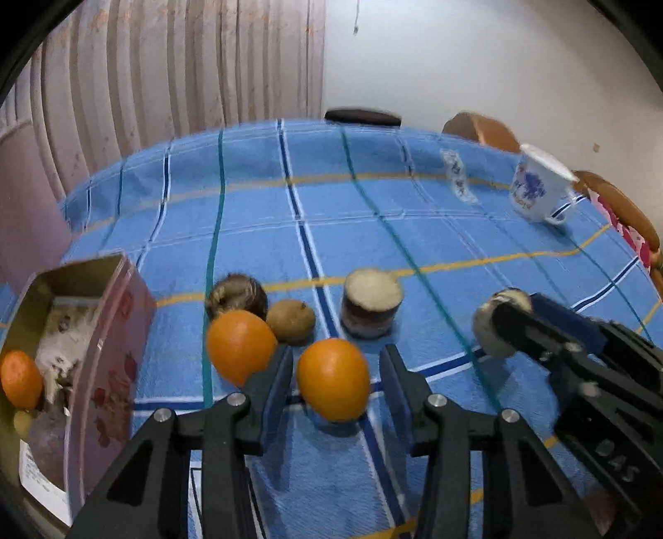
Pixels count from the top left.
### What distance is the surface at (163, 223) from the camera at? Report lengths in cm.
22.3cm

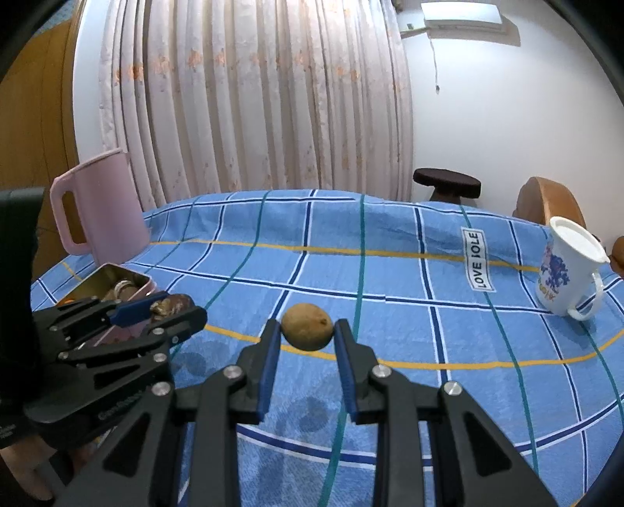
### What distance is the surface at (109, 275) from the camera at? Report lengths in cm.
26.6cm

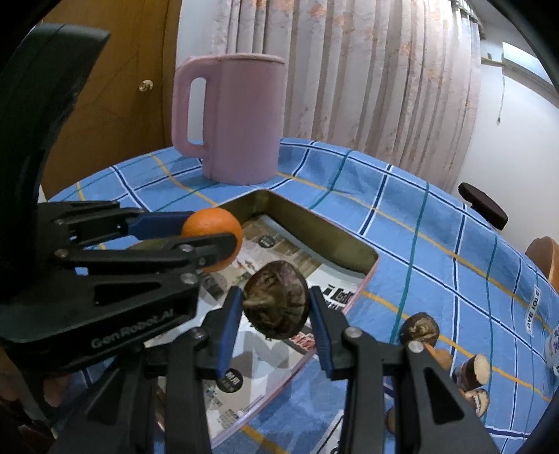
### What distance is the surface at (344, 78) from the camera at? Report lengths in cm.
85.1cm

